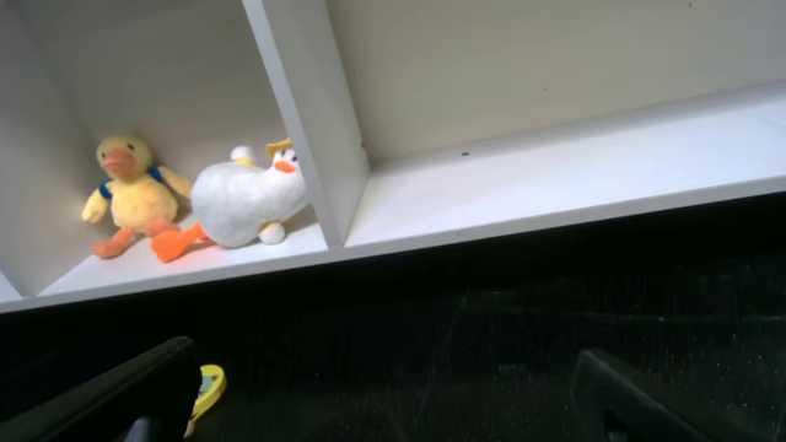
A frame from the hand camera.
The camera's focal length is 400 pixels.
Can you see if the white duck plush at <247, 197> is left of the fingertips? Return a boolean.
True
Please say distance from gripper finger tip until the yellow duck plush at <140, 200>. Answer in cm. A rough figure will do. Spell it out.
Forty-three centimetres.
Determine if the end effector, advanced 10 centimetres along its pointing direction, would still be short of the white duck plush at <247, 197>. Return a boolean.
True
